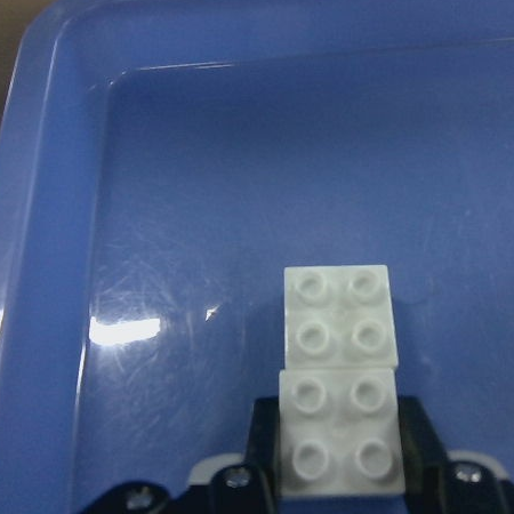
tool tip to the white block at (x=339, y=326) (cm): 3.3
